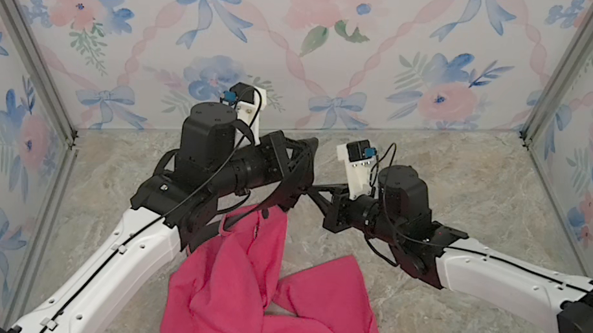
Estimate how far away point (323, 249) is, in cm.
102.5
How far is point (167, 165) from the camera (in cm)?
60.1
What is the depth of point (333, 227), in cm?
77.3
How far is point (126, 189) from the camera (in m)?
1.13
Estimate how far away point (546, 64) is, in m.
1.11
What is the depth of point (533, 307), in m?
0.52
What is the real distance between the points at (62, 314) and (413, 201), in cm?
45.6
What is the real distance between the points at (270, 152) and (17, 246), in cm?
70.5
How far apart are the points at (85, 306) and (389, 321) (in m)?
0.63
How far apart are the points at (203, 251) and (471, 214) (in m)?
0.61
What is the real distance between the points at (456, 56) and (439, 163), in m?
0.25
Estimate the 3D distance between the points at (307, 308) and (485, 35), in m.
0.70
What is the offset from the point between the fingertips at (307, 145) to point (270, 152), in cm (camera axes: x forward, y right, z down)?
-9.0, -5.6, 1.6
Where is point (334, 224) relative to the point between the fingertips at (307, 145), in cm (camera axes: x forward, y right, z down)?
3.2, 4.6, 12.3
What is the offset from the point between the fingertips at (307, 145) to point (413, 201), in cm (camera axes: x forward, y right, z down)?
-7.6, 14.0, 8.2
